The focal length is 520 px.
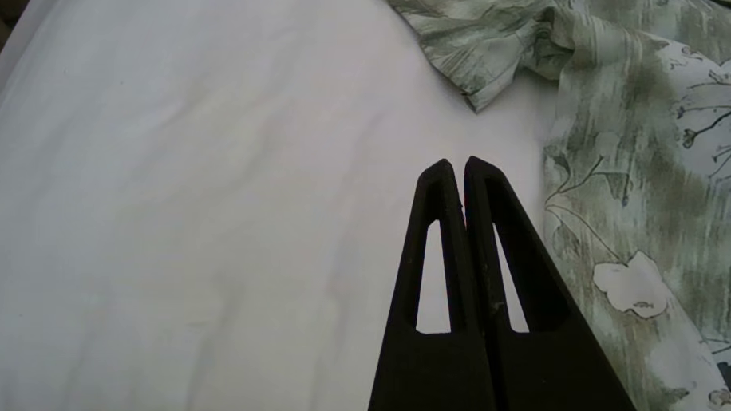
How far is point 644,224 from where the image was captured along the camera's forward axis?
0.971 ft

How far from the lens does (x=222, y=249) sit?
30.2 centimetres

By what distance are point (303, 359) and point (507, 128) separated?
0.634 ft

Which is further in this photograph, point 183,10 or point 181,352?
point 183,10

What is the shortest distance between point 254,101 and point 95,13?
0.16m

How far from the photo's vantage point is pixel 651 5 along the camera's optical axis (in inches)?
14.14

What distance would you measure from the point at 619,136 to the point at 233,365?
25.9cm

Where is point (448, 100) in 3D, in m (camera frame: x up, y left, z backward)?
(0.071, -0.057, -0.350)

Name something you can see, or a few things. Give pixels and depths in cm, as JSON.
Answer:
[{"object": "shirt", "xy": [701, 146], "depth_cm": 28.9}]

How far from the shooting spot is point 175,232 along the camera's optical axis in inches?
12.16

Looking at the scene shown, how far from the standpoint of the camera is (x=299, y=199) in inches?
12.45

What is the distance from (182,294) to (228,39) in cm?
19.5

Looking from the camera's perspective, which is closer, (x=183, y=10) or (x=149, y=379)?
(x=149, y=379)

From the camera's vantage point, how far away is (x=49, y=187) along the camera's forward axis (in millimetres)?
329

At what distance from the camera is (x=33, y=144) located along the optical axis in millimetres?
345

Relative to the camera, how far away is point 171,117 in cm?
35.1

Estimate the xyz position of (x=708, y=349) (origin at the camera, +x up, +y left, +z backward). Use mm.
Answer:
(-72, -172, -244)
